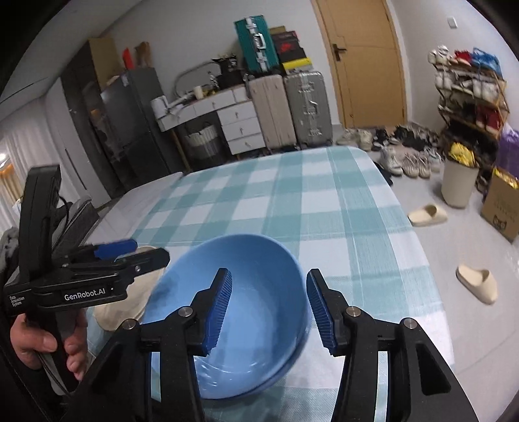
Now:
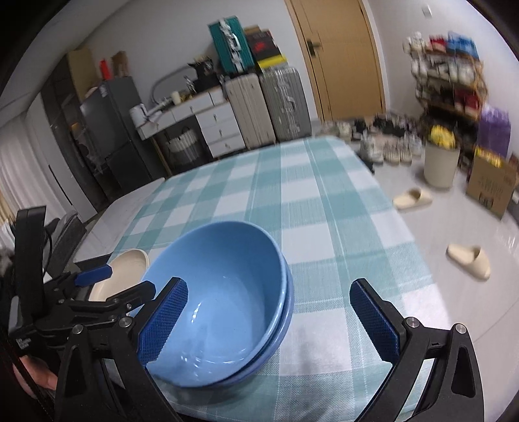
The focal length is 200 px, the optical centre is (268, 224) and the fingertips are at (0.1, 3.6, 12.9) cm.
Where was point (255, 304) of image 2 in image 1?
[270, 319]
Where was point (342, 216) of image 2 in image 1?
[361, 233]
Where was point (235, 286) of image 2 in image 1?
[252, 297]
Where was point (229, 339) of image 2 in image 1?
[244, 349]
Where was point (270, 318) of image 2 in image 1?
[286, 332]
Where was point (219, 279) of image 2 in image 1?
[236, 289]
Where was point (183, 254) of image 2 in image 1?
[200, 262]
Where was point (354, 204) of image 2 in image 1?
[373, 222]
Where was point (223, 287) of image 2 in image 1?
[240, 297]
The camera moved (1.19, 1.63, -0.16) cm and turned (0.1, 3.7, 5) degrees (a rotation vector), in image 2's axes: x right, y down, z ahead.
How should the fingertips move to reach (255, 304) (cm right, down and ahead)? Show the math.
In image 1: (270, 319)
Lens distortion: too large to triangulate
Depth ≈ 21.1 cm
Right of the camera ≈ -1.5 cm
Down from the camera ≈ 9.0 cm
Offset = (right, down, depth) - fingertips = (-1.5, 9.0, 21.1) - (0.1, 3.6, 12.9) = (-1.6, 5.4, 8.2) cm
If I closed now, would that point be between the fingertips? no
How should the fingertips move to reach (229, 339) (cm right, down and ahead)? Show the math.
In image 1: (244, 349)
Lens distortion: too large to triangulate
Depth ≈ 18.8 cm
Right of the camera ≈ -4.3 cm
Down from the camera ≈ 12.4 cm
Offset = (right, down, depth) - fingertips = (-4.3, 12.4, 18.8) - (0.1, 3.6, 12.9) = (-4.4, 8.8, 5.9) cm
If I closed now, would that point be between the fingertips? no
